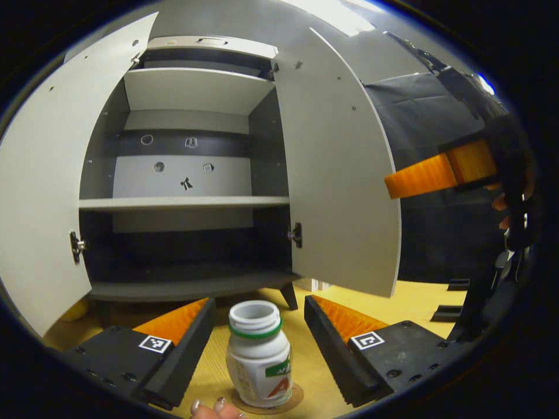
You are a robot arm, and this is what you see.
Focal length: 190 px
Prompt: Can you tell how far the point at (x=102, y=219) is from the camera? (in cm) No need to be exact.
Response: About 31 cm.

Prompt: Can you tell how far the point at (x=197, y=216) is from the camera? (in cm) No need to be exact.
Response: About 52 cm.

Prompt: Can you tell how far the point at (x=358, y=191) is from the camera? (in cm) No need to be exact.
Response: About 26 cm.

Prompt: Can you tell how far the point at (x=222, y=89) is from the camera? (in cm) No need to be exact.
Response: About 48 cm.

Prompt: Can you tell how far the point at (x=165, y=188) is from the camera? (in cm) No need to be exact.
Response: About 51 cm.

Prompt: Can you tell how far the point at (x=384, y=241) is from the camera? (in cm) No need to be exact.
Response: About 23 cm.

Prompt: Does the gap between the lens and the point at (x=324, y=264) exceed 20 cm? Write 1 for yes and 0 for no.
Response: 1

